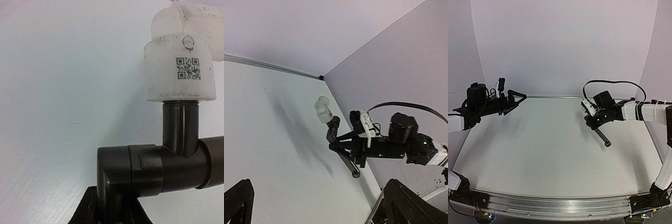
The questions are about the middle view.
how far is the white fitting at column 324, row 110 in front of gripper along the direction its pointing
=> approximately 33.4 cm
